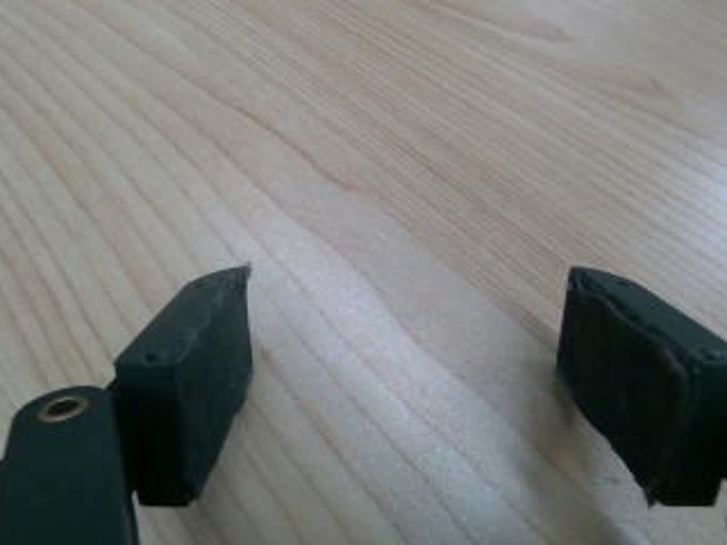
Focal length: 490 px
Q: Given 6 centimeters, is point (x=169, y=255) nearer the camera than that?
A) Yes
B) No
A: B
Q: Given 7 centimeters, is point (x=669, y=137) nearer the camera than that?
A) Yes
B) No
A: B
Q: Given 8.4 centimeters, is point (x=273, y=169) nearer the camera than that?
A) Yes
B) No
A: B
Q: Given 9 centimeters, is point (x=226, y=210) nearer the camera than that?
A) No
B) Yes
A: A
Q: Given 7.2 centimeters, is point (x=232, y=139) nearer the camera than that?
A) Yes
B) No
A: B
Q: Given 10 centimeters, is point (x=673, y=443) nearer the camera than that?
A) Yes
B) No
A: A
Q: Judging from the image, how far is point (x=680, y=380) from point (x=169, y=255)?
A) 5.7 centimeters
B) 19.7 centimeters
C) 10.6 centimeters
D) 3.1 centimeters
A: C
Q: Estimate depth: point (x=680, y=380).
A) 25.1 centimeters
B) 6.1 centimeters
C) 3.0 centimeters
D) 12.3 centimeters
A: B
